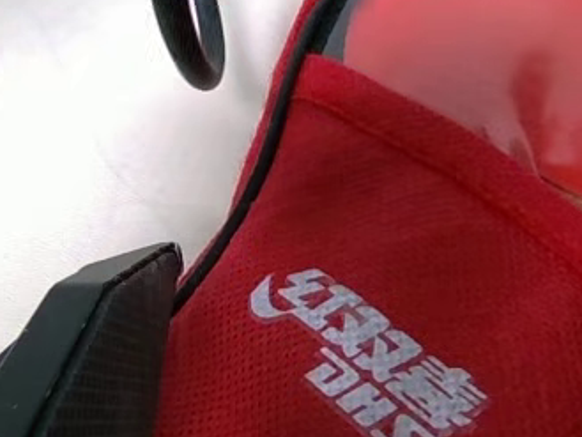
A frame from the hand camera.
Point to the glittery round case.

I can't see the glittery round case here.

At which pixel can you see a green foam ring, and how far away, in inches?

I can't see the green foam ring here.

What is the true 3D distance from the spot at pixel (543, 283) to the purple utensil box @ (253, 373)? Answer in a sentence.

I can't spot any purple utensil box.

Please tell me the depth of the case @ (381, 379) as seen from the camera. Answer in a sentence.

The case @ (381, 379) sits about 3.8 inches away.

